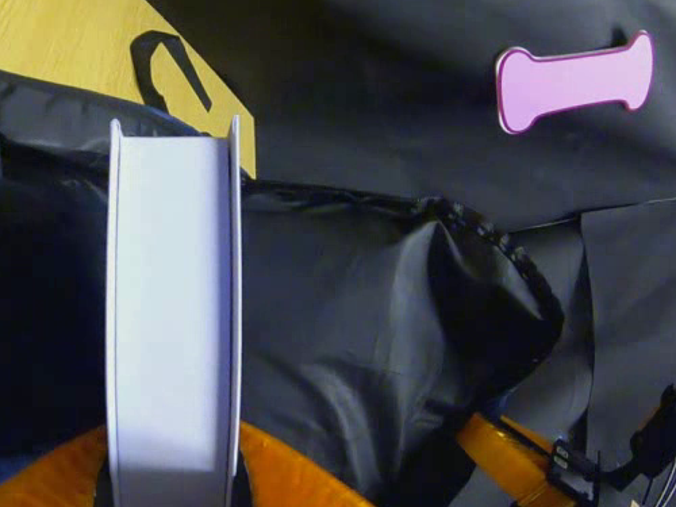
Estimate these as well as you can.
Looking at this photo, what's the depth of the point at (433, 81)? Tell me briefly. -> Somewhere near 50.9cm.
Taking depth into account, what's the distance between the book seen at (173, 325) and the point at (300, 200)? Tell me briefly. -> That's roughly 12.0cm.
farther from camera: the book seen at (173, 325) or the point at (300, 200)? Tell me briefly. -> The farther one is the point at (300, 200).
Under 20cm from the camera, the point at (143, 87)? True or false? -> False
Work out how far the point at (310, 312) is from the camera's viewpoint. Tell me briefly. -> The camera is 19.4cm from the point at (310, 312).
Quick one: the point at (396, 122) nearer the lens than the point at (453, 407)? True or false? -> False
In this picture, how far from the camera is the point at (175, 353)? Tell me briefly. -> 10.9cm from the camera.
